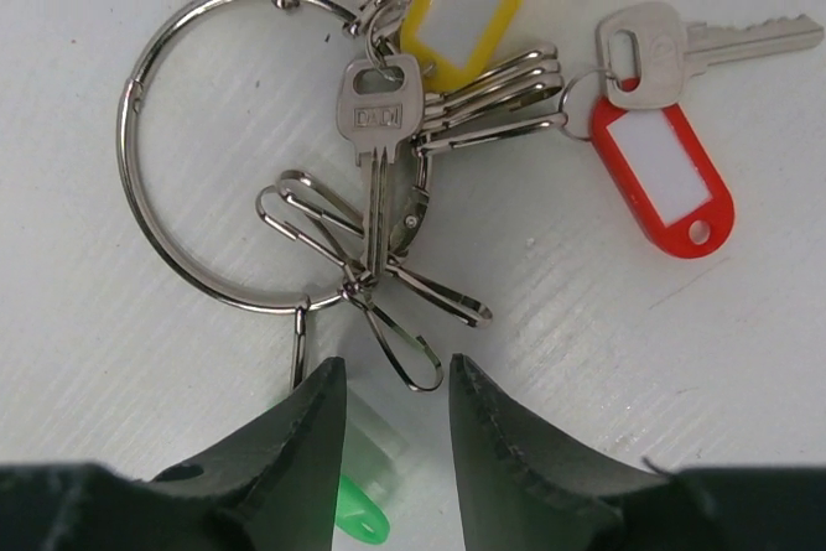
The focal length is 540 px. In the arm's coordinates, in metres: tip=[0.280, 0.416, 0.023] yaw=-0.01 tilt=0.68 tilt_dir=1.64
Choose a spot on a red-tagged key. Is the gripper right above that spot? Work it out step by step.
Red-tagged key: pixel (664, 172)
Going straight down, the gripper lands at: (397, 362)
Error right in the picture ≈ 0.069 m
Error up in the picture ≈ 0.052 m
Picture right, in the arm's axes = (cos(yaw), sin(yaw)) = (cos(-0.01), sin(-0.01)) = (1.000, -0.010)
Picture up, in the arm's axes = (-sin(yaw), cos(yaw)) = (0.010, 1.000)
Move = error right * picture right + error up * picture up = 0.069 * (1.000, -0.010) + 0.052 * (0.010, 1.000) = (0.070, 0.051) m
New position = tip + move = (0.280, 0.416) + (0.070, 0.051) = (0.350, 0.467) m
Distance to move = sqrt(0.070^2 + 0.051^2) = 0.087 m
Lined up (within 0.02 m)? 0.087 >= 0.02, so no
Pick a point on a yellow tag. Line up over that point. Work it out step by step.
Yellow tag: pixel (452, 30)
Going straight down, the gripper lands at: (397, 362)
Error right in the picture ≈ 0.015 m
Error up in the picture ≈ 0.086 m
Picture right, in the arm's axes = (cos(yaw), sin(yaw)) = (cos(-0.01), sin(-0.01)) = (1.000, -0.010)
Picture up, in the arm's axes = (-sin(yaw), cos(yaw)) = (0.010, 1.000)
Move = error right * picture right + error up * picture up = 0.015 * (1.000, -0.010) + 0.086 * (0.010, 1.000) = (0.016, 0.086) m
New position = tip + move = (0.280, 0.416) + (0.016, 0.086) = (0.296, 0.502) m
Distance to move = sqrt(0.016^2 + 0.086^2) = 0.087 m
Lined up already (within 0.02 m)? 0.087 >= 0.02, so no
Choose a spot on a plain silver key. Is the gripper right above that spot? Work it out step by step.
Plain silver key: pixel (379, 117)
Going straight down, the gripper lands at: (397, 362)
Error right in the picture ≈ -0.004 m
Error up in the picture ≈ 0.066 m
Picture right, in the arm's axes = (cos(yaw), sin(yaw)) = (cos(-0.01), sin(-0.01)) = (1.000, -0.010)
Picture up, in the arm's axes = (-sin(yaw), cos(yaw)) = (0.010, 1.000)
Move = error right * picture right + error up * picture up = -0.004 * (1.000, -0.010) + 0.066 * (0.010, 1.000) = (-0.003, 0.066) m
New position = tip + move = (0.280, 0.416) + (-0.003, 0.066) = (0.277, 0.482) m
Distance to move = sqrt((-0.003)^2 + 0.066^2) = 0.066 m
Lined up (within 0.02 m)? 0.066 >= 0.02, so no
